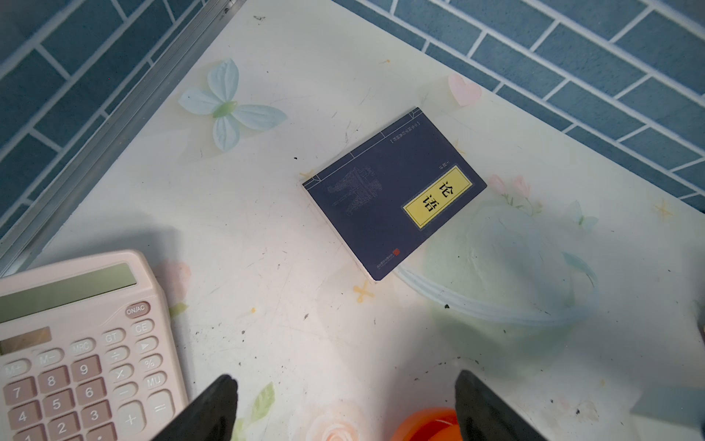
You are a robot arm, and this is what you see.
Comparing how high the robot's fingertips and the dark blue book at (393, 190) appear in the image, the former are lower.
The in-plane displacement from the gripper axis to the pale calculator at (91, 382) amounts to 7.7 inches left and 3.7 inches down.
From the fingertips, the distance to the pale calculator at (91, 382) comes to 8.8 inches.
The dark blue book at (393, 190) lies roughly 8.6 inches from the fingertips.
